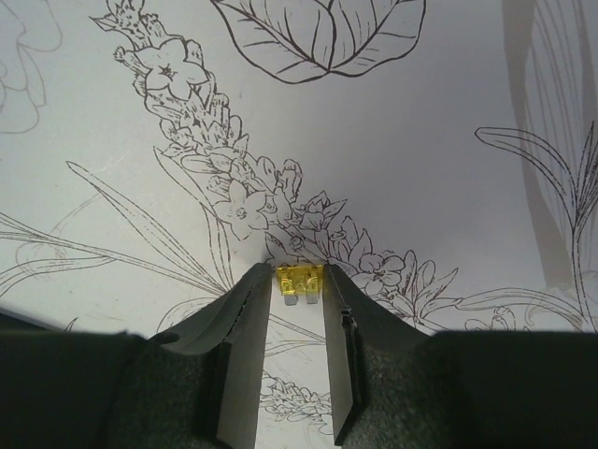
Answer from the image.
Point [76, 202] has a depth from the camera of 5.4 inches.
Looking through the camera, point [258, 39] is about 4.5 inches away.
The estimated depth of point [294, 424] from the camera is 7.7 inches.
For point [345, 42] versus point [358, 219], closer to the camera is point [345, 42].
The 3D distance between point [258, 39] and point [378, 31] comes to 1.5 inches.
